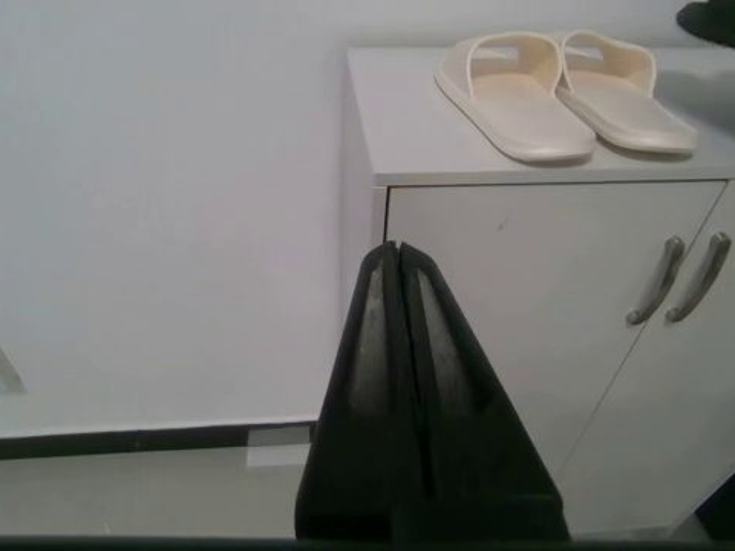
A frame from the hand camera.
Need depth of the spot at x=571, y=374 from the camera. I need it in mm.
440
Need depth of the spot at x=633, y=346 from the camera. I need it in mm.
425
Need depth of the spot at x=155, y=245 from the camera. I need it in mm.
596
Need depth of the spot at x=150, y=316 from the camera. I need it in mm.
664
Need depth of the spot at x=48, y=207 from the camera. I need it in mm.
548
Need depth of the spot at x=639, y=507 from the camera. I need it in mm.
657
